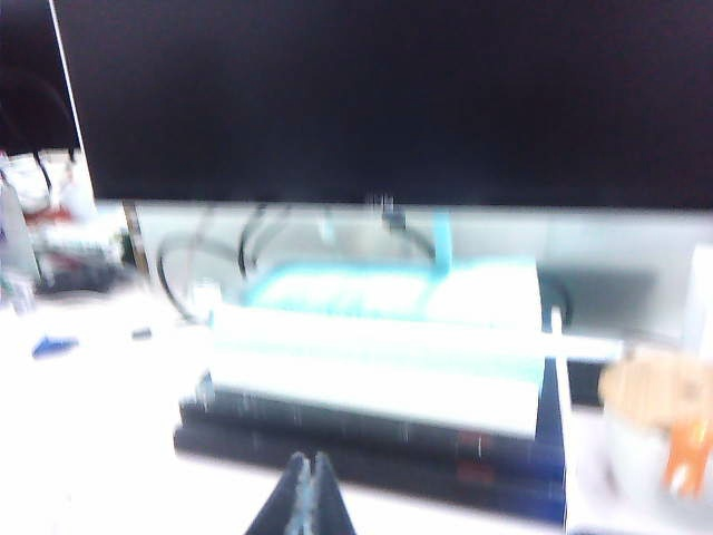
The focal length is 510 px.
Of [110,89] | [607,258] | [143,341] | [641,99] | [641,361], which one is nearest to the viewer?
[641,99]

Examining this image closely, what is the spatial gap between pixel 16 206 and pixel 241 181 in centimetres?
50.1

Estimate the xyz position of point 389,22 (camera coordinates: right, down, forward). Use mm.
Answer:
(18, -165, 346)

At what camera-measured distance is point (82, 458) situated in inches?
15.82

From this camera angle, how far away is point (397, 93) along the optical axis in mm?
362

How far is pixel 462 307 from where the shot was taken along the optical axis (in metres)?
0.413

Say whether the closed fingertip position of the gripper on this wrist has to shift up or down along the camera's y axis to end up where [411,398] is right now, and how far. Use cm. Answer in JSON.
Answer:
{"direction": "down", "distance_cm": 5.8}

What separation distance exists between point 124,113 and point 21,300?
0.417 metres

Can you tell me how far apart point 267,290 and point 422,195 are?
17.0 centimetres

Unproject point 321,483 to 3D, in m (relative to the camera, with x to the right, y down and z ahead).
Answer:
(-0.007, 0.037, 0.086)

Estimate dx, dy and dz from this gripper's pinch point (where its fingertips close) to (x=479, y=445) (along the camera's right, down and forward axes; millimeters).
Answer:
(86, 82, 241)

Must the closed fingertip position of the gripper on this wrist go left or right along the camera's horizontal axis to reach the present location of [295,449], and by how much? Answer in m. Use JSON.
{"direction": "left", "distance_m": 0.040}

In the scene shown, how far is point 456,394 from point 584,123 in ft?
0.665

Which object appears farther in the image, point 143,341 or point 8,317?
point 8,317

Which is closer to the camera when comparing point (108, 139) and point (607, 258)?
point (108, 139)

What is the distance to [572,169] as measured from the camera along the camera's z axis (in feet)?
1.154

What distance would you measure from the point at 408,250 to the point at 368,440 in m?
0.244

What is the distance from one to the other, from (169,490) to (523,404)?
0.842ft

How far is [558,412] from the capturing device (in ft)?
1.179

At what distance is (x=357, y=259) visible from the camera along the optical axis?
569 millimetres

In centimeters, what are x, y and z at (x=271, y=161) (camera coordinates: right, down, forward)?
(-7.3, -8.3, 40.3)

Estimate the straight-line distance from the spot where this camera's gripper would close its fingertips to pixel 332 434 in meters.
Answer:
0.285

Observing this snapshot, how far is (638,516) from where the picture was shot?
32.9 centimetres

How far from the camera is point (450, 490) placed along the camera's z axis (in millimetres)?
339

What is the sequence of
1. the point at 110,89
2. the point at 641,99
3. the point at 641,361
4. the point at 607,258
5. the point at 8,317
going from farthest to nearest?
the point at 8,317 > the point at 607,258 > the point at 110,89 > the point at 641,361 > the point at 641,99

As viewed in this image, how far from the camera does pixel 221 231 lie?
2.104 feet
